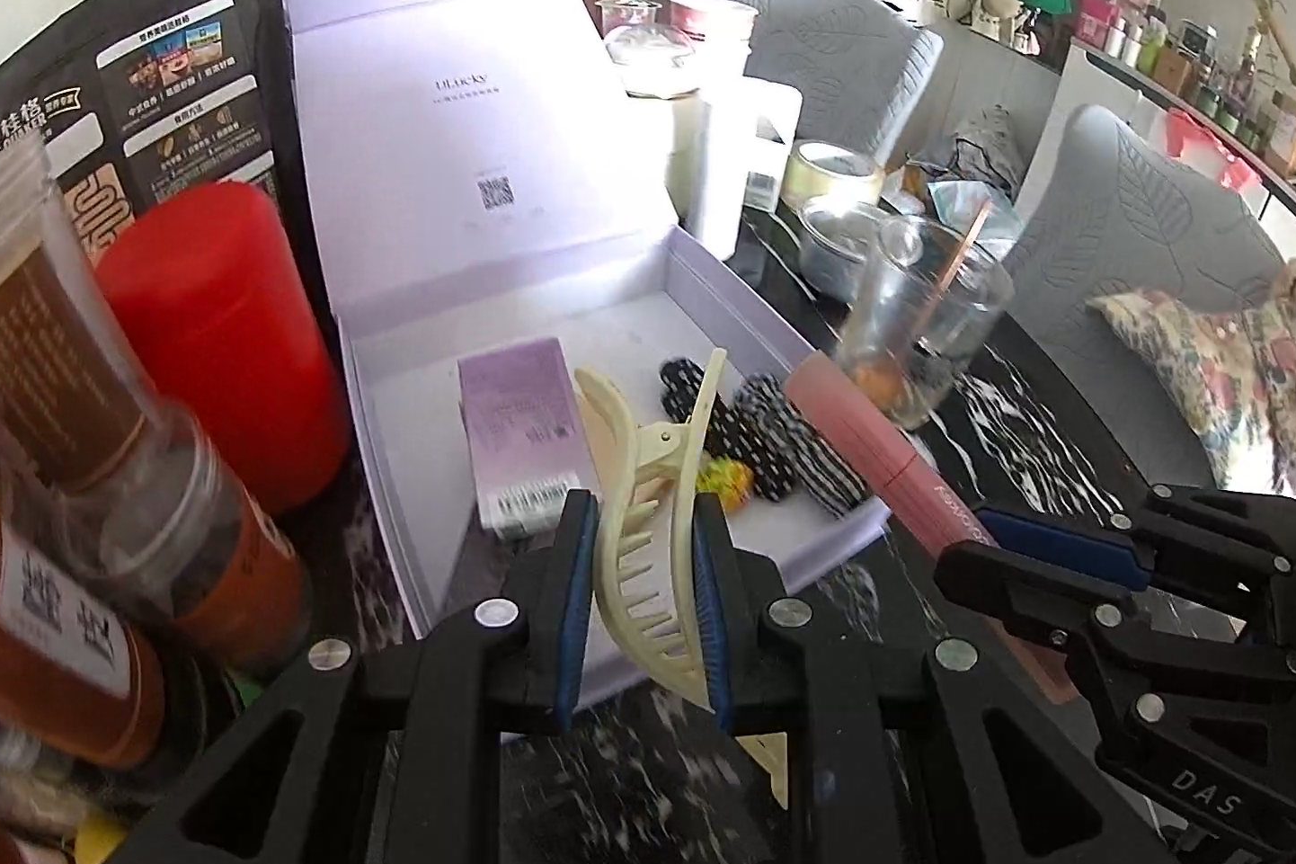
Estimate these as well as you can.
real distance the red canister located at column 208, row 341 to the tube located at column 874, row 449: 23.1cm
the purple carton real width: 4.9cm
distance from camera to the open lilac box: 27.1cm
